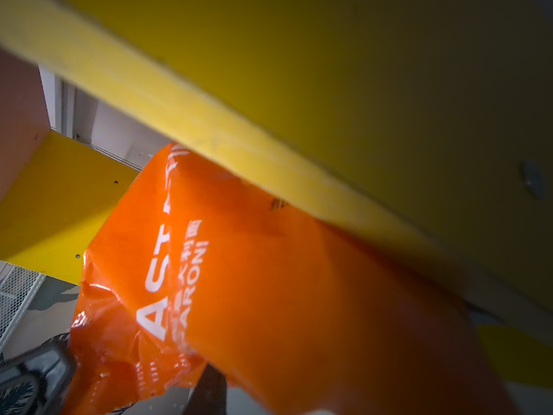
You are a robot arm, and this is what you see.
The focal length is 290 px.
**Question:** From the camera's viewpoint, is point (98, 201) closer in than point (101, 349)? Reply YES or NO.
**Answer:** NO

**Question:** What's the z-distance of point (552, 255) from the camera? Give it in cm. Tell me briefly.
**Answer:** The depth is 8.0 centimeters.

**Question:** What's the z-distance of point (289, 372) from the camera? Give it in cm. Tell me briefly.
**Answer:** I'd say 5.0 centimeters.

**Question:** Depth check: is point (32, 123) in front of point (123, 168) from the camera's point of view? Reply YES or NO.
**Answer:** YES

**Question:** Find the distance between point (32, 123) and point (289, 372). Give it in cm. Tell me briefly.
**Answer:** That's roughly 50.0 centimeters.

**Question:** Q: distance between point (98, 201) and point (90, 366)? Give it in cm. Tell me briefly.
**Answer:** I'd say 39.9 centimeters.

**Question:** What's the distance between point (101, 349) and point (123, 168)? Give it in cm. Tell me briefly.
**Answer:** I'd say 42.8 centimeters.

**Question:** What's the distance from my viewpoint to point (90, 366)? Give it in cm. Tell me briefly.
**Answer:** 13.0 centimeters.

